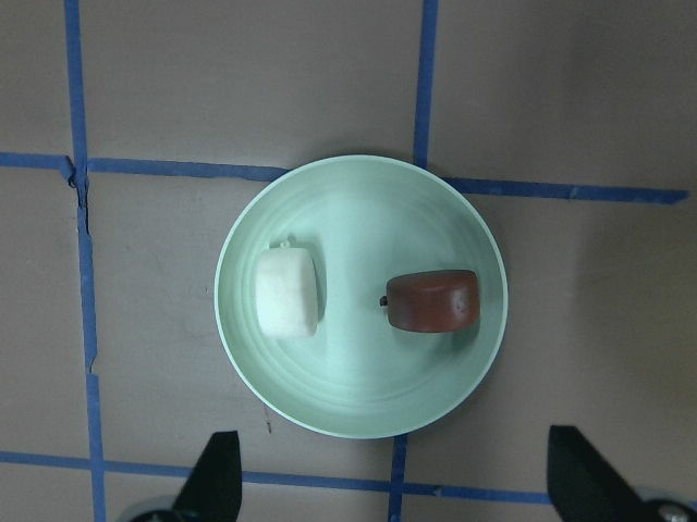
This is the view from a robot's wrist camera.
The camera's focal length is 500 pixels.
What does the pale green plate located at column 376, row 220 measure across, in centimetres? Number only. 19.7
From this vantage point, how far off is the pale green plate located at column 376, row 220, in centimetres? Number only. 35.1
